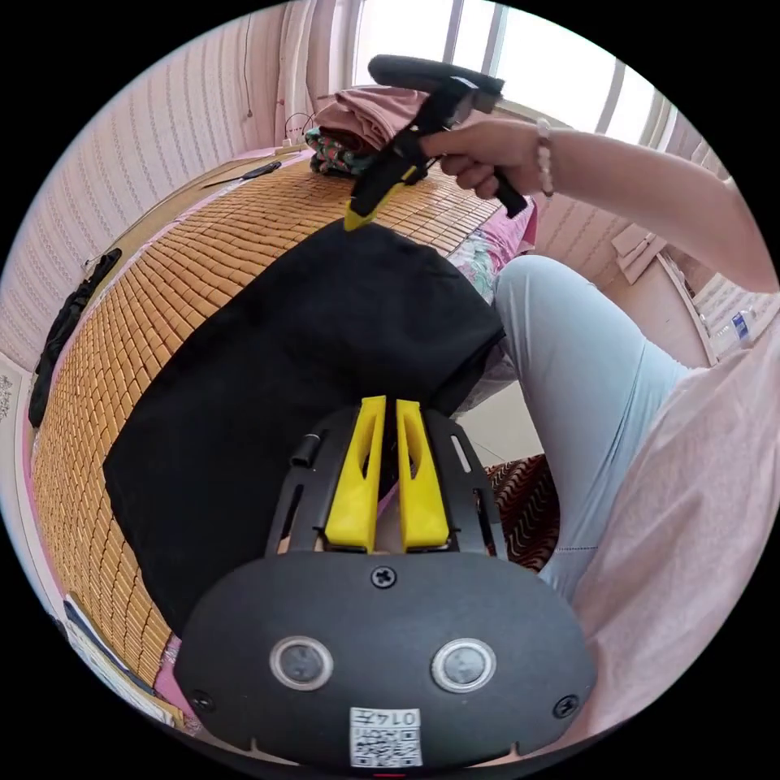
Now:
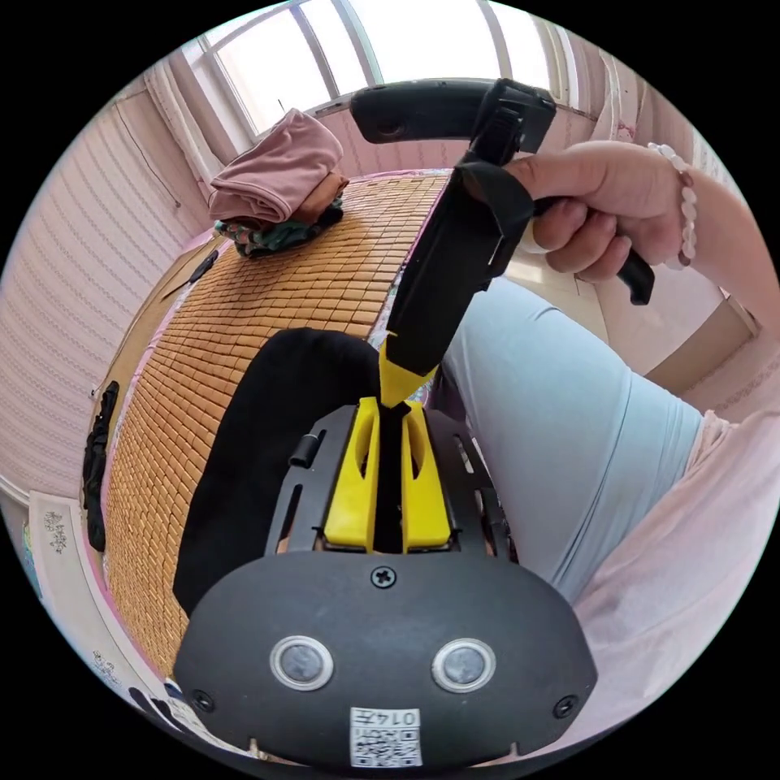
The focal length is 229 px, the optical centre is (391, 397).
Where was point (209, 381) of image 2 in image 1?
[253, 246]
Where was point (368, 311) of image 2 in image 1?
[447, 243]
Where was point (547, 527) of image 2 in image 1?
[598, 418]
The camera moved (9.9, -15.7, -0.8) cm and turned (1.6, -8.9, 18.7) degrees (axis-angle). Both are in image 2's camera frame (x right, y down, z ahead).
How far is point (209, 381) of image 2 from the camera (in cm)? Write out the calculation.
Match in image 1: (253, 246)
Lens distortion: too large to triangulate
Estimated depth ≈ 39.8 cm
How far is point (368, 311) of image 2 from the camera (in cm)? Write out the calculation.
Match in image 1: (447, 243)
Lens distortion: too large to triangulate
Estimated depth ≈ 35.8 cm
